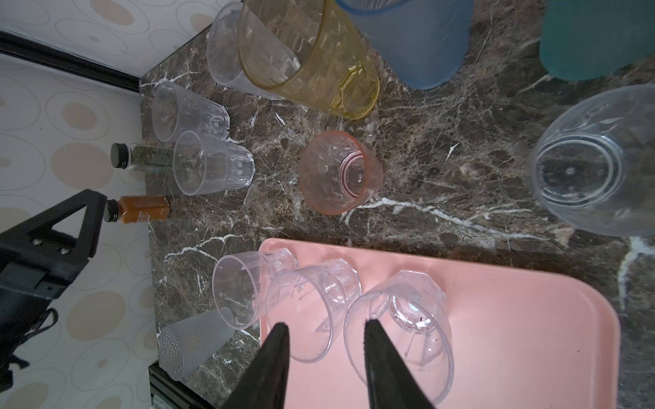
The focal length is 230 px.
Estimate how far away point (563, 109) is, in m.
0.187
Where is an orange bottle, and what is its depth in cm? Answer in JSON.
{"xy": [142, 210], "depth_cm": 48.5}
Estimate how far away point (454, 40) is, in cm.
16.9
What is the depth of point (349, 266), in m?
0.290
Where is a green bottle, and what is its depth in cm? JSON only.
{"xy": [142, 157], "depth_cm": 43.4}
